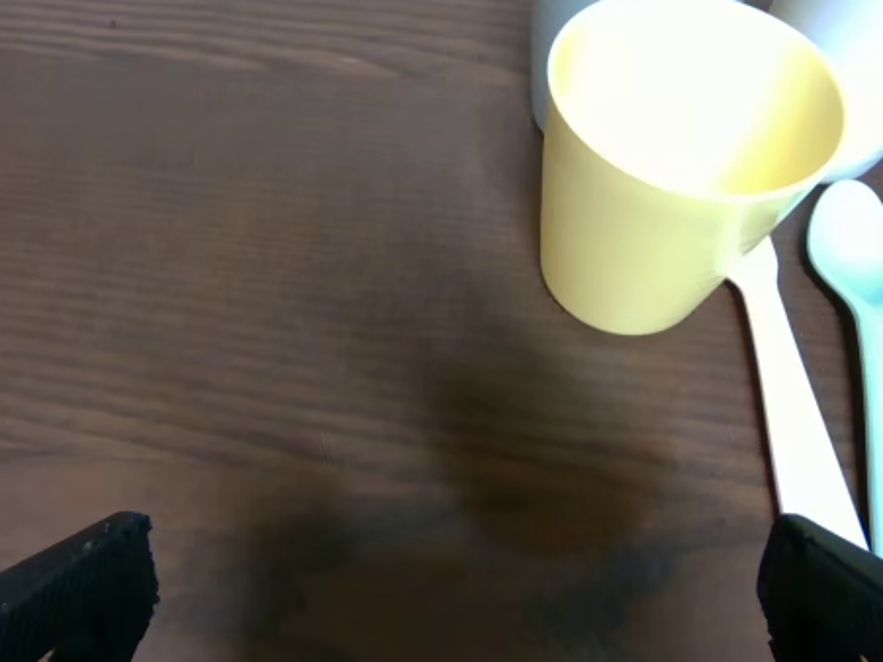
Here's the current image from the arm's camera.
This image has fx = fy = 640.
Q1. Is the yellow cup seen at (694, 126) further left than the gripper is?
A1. no

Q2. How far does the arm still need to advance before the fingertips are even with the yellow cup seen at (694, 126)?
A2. 14.1 cm

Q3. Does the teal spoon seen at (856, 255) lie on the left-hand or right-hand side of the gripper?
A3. right

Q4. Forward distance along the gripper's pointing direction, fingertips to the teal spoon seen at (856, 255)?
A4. 14.6 cm

